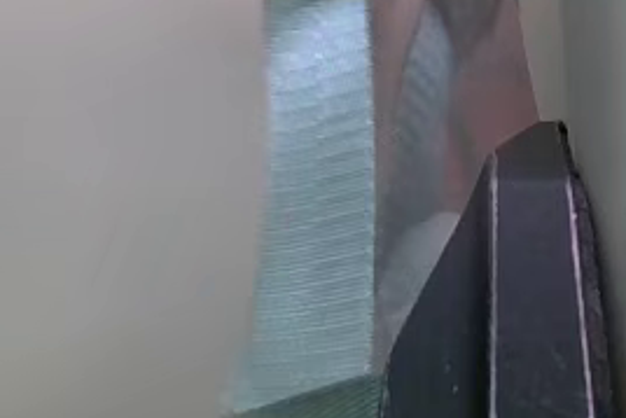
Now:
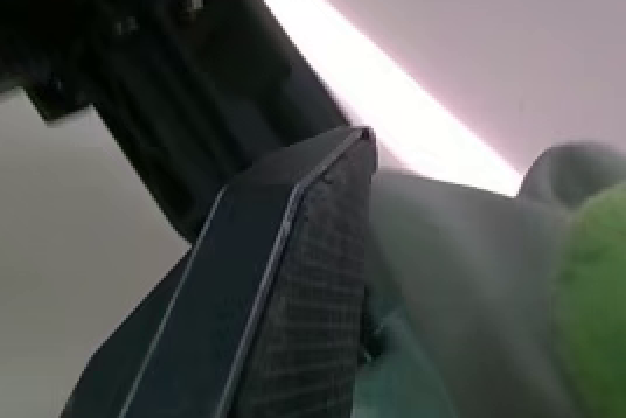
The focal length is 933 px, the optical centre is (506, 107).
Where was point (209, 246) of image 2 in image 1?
on the gripper
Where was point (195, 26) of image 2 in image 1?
out of view
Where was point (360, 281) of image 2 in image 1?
on the gripper
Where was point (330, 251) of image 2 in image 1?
on the gripper
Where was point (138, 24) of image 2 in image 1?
out of view
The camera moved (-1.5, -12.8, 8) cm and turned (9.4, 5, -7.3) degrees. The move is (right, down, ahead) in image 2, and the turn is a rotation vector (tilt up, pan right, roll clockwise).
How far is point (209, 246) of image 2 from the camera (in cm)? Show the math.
In image 1: it moves with the camera, so can't triangulate
Depth by eye: about 7.2 cm
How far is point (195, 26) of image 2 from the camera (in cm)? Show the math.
In image 1: out of view, so can't triangulate
Depth by eye: about 15.4 cm
